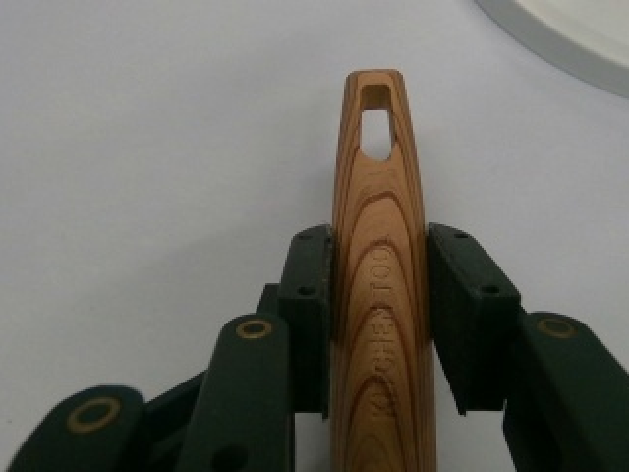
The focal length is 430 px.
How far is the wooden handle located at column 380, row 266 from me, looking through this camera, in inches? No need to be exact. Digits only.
3

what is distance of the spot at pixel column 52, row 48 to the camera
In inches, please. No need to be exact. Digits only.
6

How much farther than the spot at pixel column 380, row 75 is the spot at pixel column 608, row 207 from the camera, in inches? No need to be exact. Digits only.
1

